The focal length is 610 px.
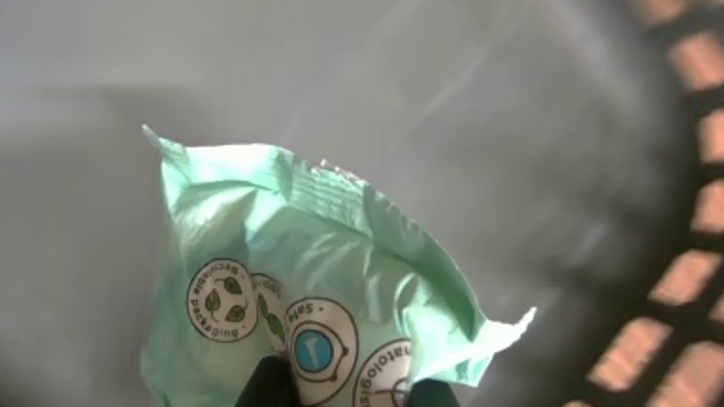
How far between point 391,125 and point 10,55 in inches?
4.42

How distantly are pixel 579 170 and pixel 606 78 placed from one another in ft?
0.115

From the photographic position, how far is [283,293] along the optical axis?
0.295ft

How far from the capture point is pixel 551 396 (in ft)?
0.687

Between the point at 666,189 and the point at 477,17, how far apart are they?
0.095m

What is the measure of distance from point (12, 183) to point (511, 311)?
0.535ft

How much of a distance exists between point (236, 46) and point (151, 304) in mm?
80

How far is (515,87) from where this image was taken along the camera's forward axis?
212 mm

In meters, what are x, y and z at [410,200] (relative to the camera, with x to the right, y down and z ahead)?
(0.016, -0.001, 0.203)

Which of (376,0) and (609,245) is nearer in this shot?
(376,0)

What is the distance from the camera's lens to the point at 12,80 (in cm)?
15.8

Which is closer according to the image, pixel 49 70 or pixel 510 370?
pixel 49 70

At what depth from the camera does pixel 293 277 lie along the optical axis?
0.296 feet

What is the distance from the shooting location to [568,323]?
22.1 centimetres

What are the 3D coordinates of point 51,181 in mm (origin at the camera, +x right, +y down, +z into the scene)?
(-85, -6, 164)

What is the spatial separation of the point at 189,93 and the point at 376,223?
0.102 m

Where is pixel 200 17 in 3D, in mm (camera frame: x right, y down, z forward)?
(-47, -54, 174)

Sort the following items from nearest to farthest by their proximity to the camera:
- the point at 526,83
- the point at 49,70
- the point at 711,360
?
1. the point at 49,70
2. the point at 711,360
3. the point at 526,83

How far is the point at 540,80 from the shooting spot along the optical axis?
215 mm

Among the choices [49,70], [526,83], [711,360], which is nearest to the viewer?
[49,70]

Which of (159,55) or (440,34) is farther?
(440,34)

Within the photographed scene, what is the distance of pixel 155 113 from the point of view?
17.2 cm

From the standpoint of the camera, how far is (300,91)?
0.187 metres
